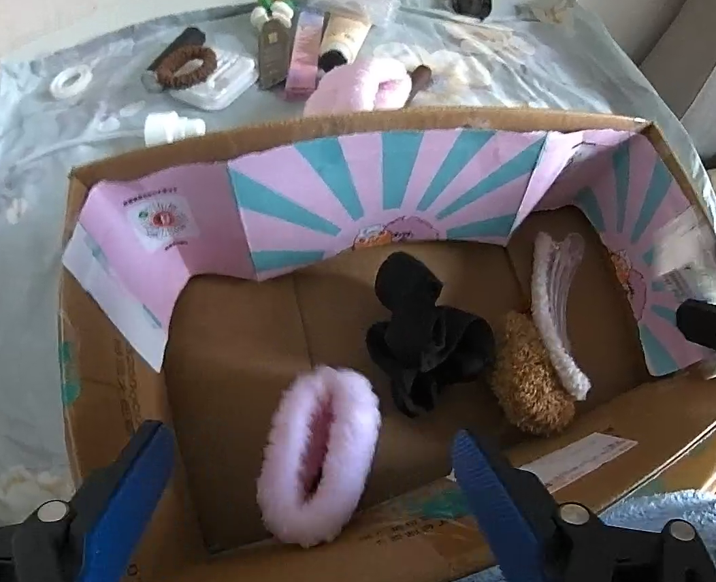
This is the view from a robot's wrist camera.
I'm trying to figure out how much farther back the spot at pixel <183, 3> is than the spot at pixel <435, 325>. Any idea, in centimetres? A rough figure will do.
=> Close to 11 cm.
In terms of depth, which comes first from the camera: the spot at pixel <392, 21> or the spot at pixel <369, 138>?
=> The closer one is the spot at pixel <369, 138>.
the depth at the spot at pixel <447, 406>, in centimetres? A rough figure will do.
=> Close to 21 cm.
How far away from the viewer does the spot at pixel <575, 100> sit, in centimetres? A rough figure will do.
=> Somewhere near 34 cm.
Depth reading at the spot at pixel <301, 514>, in centimetres? A rough figure will do.
=> About 15 cm from the camera.
How much is the distance from the spot at pixel <575, 100> to the spot at pixel <369, 138>, in centimetres? A rough figure will do.
=> About 30 cm apart.
